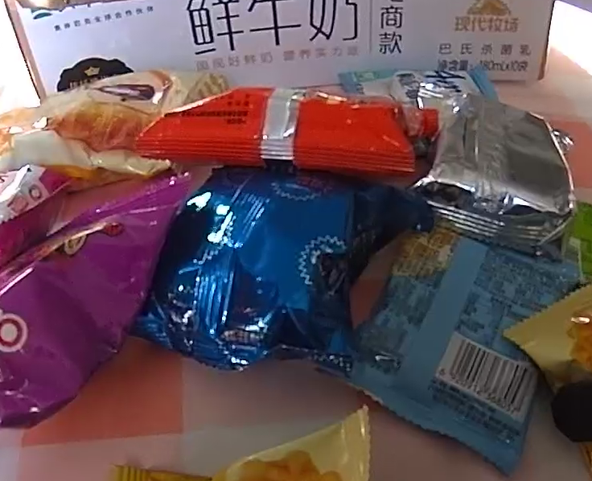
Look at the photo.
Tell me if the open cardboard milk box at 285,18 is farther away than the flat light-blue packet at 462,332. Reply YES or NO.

YES

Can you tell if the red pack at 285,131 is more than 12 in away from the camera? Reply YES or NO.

NO

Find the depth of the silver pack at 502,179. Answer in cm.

21 cm

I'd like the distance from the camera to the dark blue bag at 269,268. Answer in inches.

7 in

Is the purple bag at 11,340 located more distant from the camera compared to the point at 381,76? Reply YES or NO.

NO

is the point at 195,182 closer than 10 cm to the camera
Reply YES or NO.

NO

